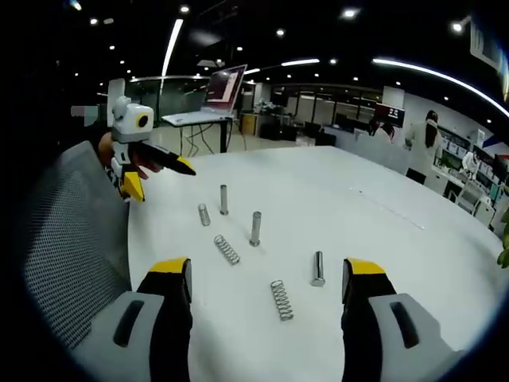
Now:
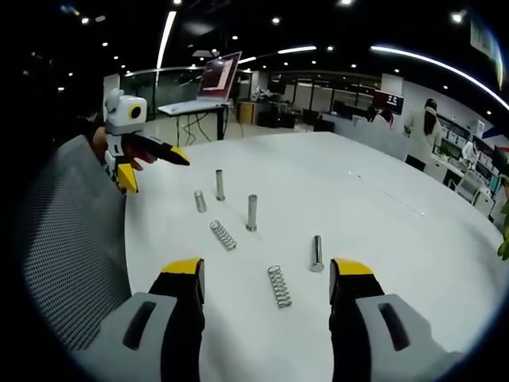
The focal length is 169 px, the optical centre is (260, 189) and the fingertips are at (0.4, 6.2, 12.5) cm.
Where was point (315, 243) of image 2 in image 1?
[317, 259]
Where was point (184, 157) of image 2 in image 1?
[190, 167]
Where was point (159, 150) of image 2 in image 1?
[165, 159]
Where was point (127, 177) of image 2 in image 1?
[134, 186]
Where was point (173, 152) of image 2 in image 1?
[179, 162]
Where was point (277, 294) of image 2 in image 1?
[279, 307]
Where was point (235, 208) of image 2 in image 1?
[239, 222]
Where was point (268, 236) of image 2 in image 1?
[271, 251]
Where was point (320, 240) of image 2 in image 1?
[321, 256]
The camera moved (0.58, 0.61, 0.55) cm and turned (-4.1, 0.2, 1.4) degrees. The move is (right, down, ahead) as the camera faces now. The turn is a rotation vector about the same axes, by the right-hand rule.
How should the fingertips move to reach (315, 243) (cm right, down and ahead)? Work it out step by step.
Match in image 1: (317, 259)
Lens distortion: small
Without the rotation = (317, 259) rotated by (4.1, -0.2, -1.4) degrees = (316, 244)
Disparity in x = 316 - 315 = 1 px, too small to triangulate
Estimated depth ≈ 22.2 cm
Right of the camera ≈ 7.8 cm
Down from the camera ≈ 7.7 cm
Offset = (right, down, depth) - fingertips = (7.8, 7.7, 22.2) - (0.4, 6.2, 12.5) = (7.4, 1.5, 9.7) cm
If I closed now, would that point be between the fingertips? no
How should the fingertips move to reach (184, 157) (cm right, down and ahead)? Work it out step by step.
Match in image 1: (190, 167)
Lens distortion: small
Without the rotation = (190, 167) rotated by (4.1, -0.2, -1.4) degrees = (188, 156)
Disparity in x = 188 - 184 = 4 px, too small to triangulate
Estimated depth ≈ 27.8 cm
Right of the camera ≈ -13.7 cm
Down from the camera ≈ -5.8 cm
Offset = (right, down, depth) - fingertips = (-13.7, -5.8, 27.8) - (0.4, 6.2, 12.5) = (-14.1, -12.0, 15.3) cm
If I closed now, would that point be between the fingertips? no
